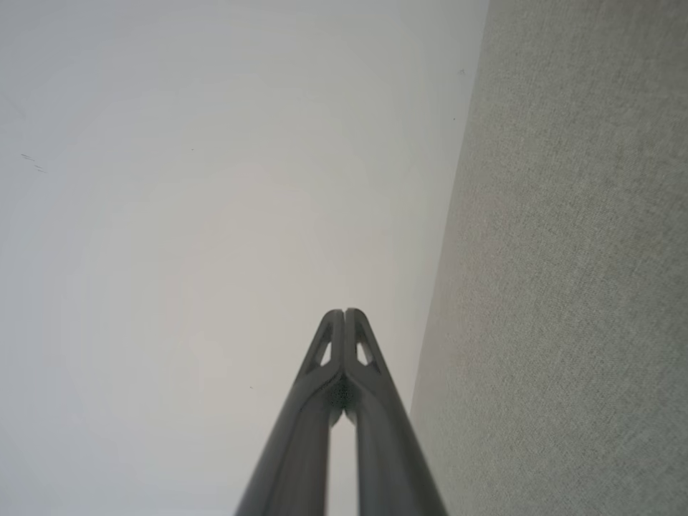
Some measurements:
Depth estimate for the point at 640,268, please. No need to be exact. 141mm
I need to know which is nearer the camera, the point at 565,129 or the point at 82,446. The point at 565,129
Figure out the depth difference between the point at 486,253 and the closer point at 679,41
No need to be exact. 154mm
